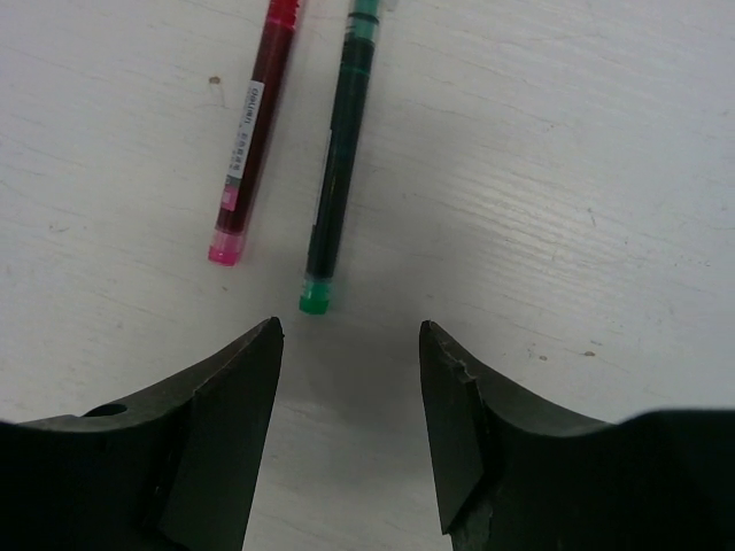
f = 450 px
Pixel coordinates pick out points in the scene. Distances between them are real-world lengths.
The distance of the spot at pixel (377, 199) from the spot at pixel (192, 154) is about 6.4 centimeters.
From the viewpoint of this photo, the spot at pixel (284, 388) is 16.1 centimeters away.
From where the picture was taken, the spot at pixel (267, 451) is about 16.6 centimeters away.
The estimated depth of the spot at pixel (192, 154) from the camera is 15.0 centimeters.
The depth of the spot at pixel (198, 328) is 16.0 centimeters.
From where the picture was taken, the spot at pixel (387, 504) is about 16.6 centimeters away.
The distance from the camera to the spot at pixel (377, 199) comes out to 14.7 centimeters.
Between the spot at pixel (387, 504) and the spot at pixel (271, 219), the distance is 11.2 centimeters.
